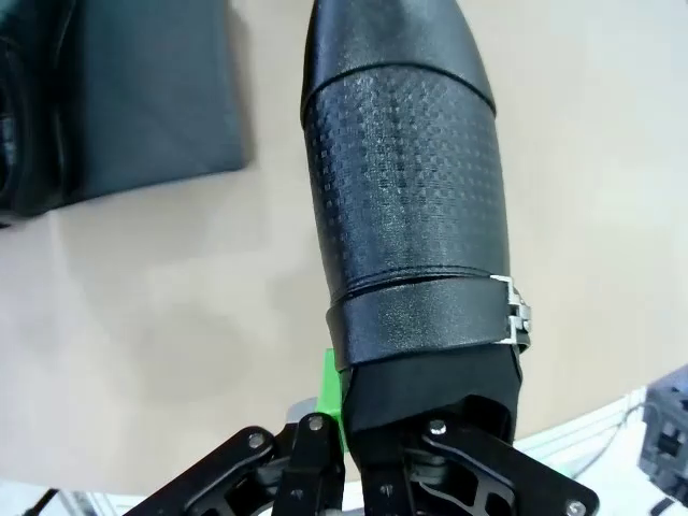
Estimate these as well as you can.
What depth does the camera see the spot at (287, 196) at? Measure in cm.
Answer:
~33.5 cm
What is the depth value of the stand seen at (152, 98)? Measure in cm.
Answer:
~24.1 cm
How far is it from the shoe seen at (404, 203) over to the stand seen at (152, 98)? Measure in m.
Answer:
~0.227 m
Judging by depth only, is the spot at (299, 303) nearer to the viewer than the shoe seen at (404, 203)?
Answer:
No
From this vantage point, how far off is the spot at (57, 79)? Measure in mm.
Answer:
~205 mm
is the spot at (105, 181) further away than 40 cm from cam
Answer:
No
